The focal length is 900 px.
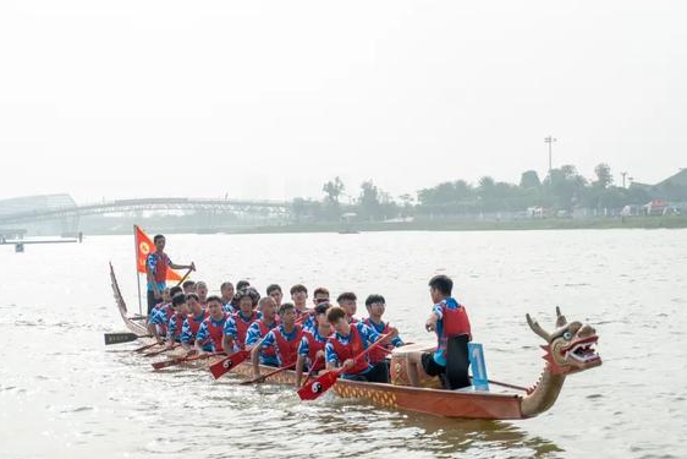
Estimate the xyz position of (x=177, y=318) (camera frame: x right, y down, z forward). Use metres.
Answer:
(-4.18, 2.25, 22.67)

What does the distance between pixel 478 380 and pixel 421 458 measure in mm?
1726

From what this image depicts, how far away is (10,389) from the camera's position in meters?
20.2

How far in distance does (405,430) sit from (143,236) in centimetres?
1711

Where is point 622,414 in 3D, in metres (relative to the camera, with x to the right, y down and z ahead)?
(4.69, 3.10, 15.05)

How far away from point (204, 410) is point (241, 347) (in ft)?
10.2

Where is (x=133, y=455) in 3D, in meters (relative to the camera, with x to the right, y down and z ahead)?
(-3.11, 3.36, 13.31)

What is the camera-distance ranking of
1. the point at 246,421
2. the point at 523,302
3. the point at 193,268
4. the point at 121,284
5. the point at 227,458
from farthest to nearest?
the point at 121,284 → the point at 523,302 → the point at 193,268 → the point at 246,421 → the point at 227,458

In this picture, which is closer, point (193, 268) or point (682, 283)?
point (193, 268)

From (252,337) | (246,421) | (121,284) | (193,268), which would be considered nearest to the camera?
(246,421)

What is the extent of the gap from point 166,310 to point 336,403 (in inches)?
346

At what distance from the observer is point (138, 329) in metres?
27.9

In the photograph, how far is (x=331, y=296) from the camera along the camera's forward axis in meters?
45.4

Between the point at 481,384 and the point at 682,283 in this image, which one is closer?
the point at 481,384

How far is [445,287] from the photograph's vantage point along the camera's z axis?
13.0m

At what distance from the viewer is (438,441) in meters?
13.2

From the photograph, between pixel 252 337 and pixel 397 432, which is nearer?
pixel 397 432

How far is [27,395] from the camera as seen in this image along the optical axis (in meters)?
19.2

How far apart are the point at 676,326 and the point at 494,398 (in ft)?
54.8

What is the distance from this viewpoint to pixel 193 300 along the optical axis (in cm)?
2126

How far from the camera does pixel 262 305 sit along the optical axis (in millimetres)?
17852

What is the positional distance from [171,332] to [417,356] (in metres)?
10.1

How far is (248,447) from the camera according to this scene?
13508 mm
